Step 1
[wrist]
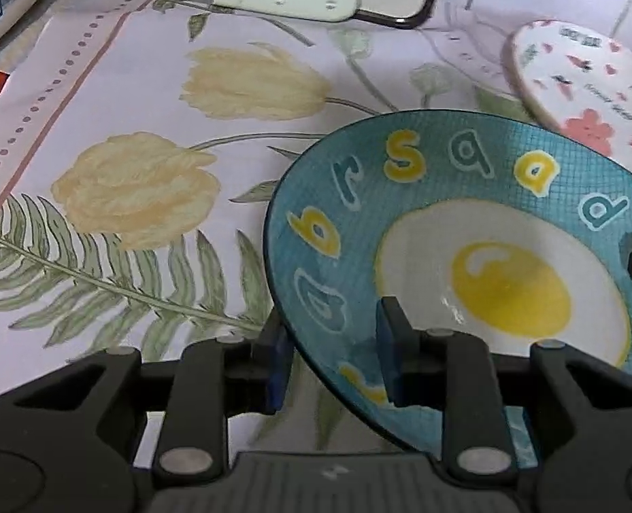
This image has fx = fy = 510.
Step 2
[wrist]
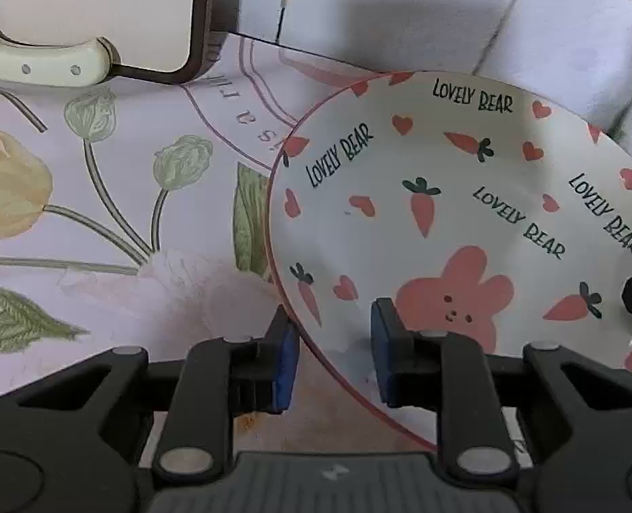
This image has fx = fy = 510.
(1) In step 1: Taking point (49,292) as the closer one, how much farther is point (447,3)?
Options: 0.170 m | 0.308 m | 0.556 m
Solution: 0.170 m
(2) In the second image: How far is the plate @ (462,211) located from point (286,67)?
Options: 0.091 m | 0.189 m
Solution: 0.189 m
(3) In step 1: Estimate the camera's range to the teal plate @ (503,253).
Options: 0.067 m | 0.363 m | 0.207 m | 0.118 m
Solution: 0.207 m
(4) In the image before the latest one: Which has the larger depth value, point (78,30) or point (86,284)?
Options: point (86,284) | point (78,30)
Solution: point (78,30)
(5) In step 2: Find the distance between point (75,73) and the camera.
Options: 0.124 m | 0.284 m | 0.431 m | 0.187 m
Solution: 0.284 m
